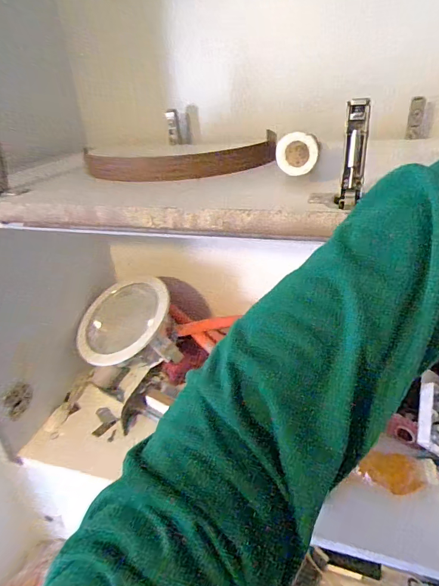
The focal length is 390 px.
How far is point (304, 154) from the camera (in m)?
0.315
